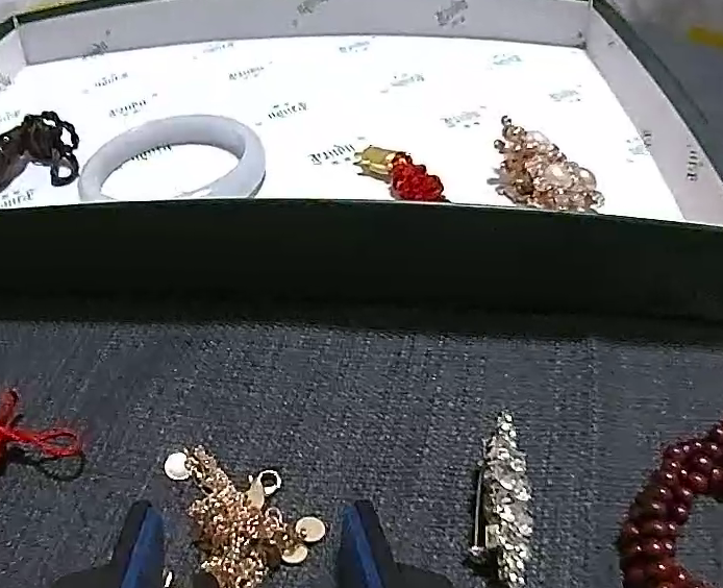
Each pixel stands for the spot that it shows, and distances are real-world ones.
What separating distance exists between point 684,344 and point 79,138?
234 millimetres

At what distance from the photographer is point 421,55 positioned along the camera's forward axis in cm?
30.5

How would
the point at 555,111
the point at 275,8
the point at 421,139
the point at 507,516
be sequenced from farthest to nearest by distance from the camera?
the point at 275,8 → the point at 555,111 → the point at 421,139 → the point at 507,516

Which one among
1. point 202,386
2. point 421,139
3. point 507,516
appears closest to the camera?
point 507,516

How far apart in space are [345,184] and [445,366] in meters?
0.085

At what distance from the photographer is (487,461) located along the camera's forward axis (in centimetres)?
13.6

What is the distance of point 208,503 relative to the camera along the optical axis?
12.8 centimetres

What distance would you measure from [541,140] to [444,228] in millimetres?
78

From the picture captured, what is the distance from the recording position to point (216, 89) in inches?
11.19

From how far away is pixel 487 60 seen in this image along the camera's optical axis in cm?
30.2

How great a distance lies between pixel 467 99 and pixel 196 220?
0.158m

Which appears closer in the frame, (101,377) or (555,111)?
(101,377)

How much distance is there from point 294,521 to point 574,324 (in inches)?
3.73

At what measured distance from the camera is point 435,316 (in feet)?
0.582

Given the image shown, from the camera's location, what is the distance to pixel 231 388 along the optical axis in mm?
160

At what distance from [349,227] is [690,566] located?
0.114m

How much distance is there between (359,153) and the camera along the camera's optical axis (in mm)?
228

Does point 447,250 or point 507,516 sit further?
point 447,250

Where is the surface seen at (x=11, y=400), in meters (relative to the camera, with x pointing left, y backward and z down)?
(0.091, -0.148, 0.027)

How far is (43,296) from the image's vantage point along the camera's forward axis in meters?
0.184

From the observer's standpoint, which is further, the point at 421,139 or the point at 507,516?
the point at 421,139

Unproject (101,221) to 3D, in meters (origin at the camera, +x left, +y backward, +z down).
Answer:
(0.068, -0.159, -0.020)

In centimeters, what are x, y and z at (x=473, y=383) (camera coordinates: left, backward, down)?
(-2.9, -16.1, 2.2)
